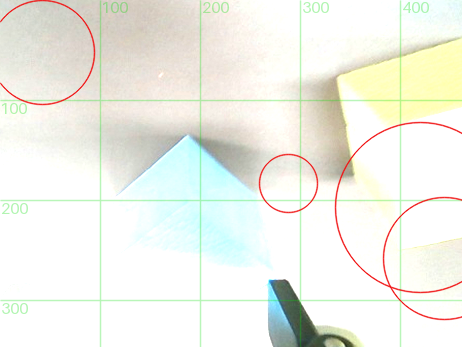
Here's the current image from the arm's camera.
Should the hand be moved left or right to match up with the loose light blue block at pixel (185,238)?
Right
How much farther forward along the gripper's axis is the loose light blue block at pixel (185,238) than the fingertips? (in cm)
Roughly 1.0 centimeters
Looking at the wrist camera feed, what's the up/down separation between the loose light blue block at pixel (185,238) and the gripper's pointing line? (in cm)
Up: 1.7 centimeters
